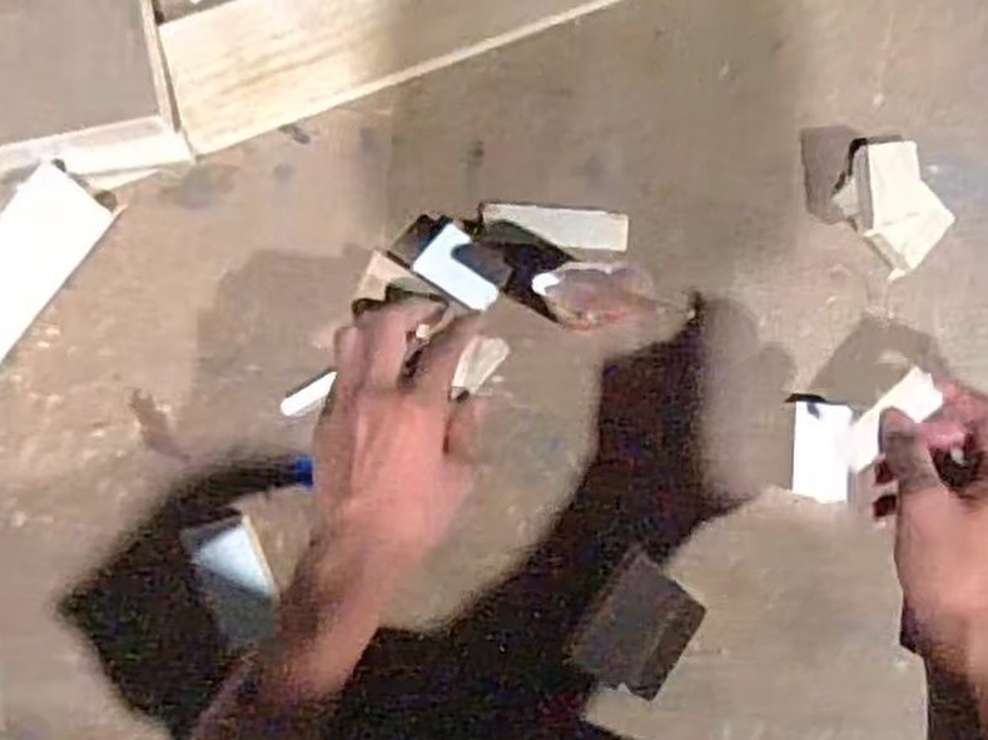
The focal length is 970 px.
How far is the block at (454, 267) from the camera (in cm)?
59.4
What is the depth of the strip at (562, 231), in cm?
60.3
